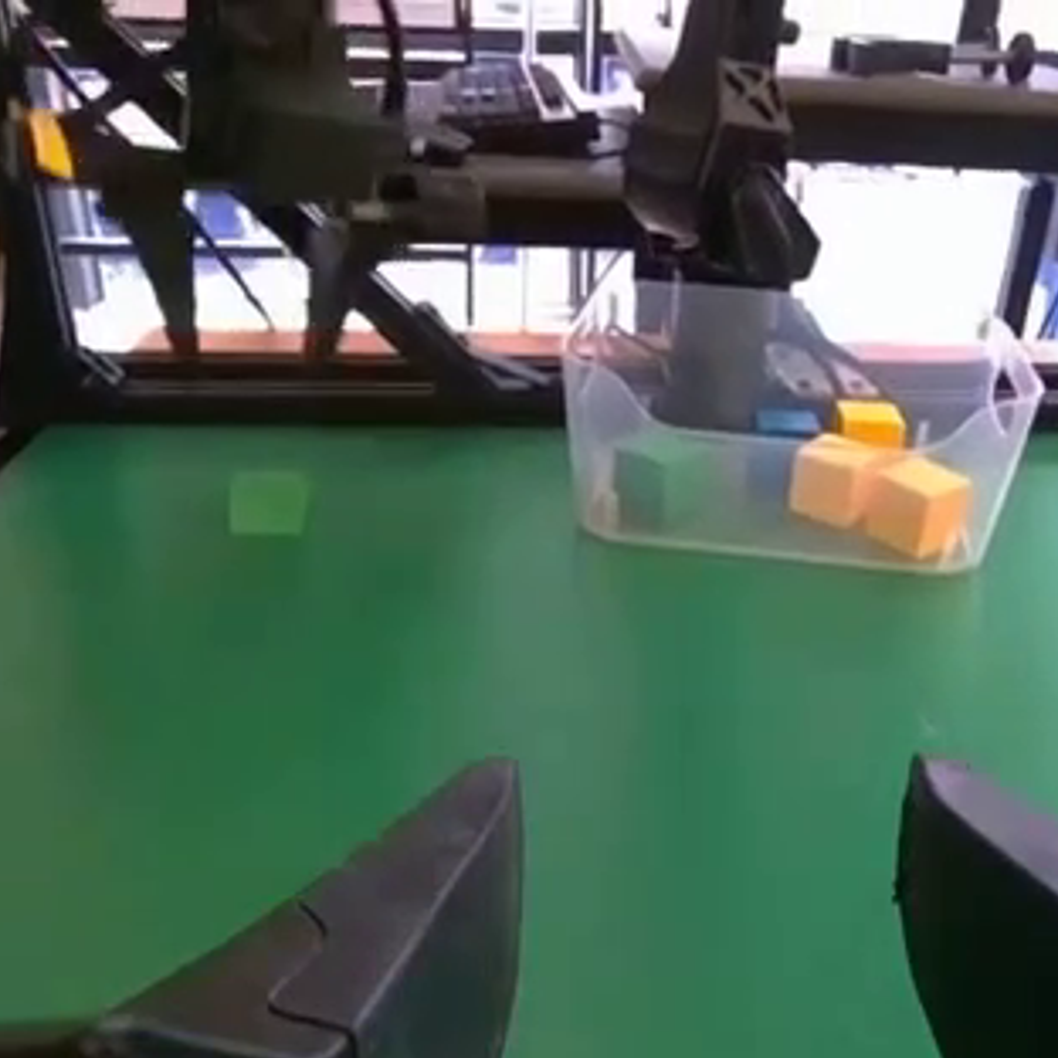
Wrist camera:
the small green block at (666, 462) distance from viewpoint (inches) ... 18.4
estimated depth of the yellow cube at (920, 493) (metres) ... 0.460
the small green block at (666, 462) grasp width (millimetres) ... 44
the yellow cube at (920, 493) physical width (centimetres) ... 4.3
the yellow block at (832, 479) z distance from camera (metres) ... 0.459
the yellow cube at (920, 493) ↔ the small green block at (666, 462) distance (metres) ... 0.107
